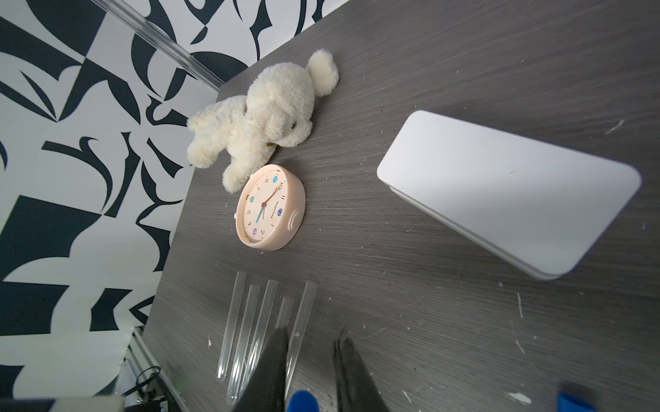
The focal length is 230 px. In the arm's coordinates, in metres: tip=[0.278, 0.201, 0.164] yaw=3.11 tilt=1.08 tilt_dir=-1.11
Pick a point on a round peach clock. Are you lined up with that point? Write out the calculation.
Round peach clock: at (271, 202)
Where the gripper would land if lowered straight down: (437, 330)
Error right in the picture ≈ -0.183 m
Error up in the picture ≈ 0.152 m
Picture right, in the arm's axes = (cos(yaw), sin(yaw)) = (cos(3.11), sin(3.11)) = (-1.000, 0.032)
Picture up, in the arm's axes = (-sin(yaw), cos(yaw)) = (-0.032, -1.000)
Move = error right × picture right + error up × picture up = -0.183 × (-1.000, 0.032) + 0.152 × (-0.032, -1.000) = (0.178, -0.158) m
Goal = tip + move = (0.278, 0.201) + (0.178, -0.158) = (0.456, 0.043) m
Length of the move = √(0.178² + (-0.158)²) = 0.238 m
Lined up (within 0.02 m)? 0.238 ≥ 0.02, so no
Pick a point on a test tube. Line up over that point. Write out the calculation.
Test tube: at (228, 339)
Where the gripper would land if lowered straight down: (437, 330)
Error right in the picture ≈ -0.305 m
Error up in the picture ≈ -0.021 m
Picture right, in the arm's axes = (cos(yaw), sin(yaw)) = (cos(3.11), sin(3.11)) = (-1.000, 0.032)
Picture up, in the arm's axes = (-sin(yaw), cos(yaw)) = (-0.032, -1.000)
Move = error right × picture right + error up × picture up = -0.305 × (-1.000, 0.032) + (-0.021) × (-0.032, -1.000) = (0.306, 0.011) m
Goal = tip + move = (0.278, 0.201) + (0.306, 0.011) = (0.584, 0.212) m
Length of the move = √(0.306² + 0.011²) = 0.306 m
Lined up before moving (within 0.02 m)? 0.306 ≥ 0.02, so no
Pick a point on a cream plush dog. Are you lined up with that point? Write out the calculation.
Cream plush dog: at (253, 122)
Where the gripper would land if lowered straight down: (437, 330)
Error right in the picture ≈ -0.153 m
Error up in the picture ≈ 0.230 m
Picture right, in the arm's axes = (cos(yaw), sin(yaw)) = (cos(3.11), sin(3.11)) = (-1.000, 0.032)
Picture up, in the arm's axes = (-sin(yaw), cos(yaw)) = (-0.032, -1.000)
Move = error right × picture right + error up × picture up = -0.153 × (-1.000, 0.032) + 0.230 × (-0.032, -1.000) = (0.146, -0.235) m
Goal = tip + move = (0.278, 0.201) + (0.146, -0.235) = (0.424, -0.034) m
Length of the move = √(0.146² + (-0.235)²) = 0.277 m
Lined up (within 0.02 m)? 0.277 ≥ 0.02, so no
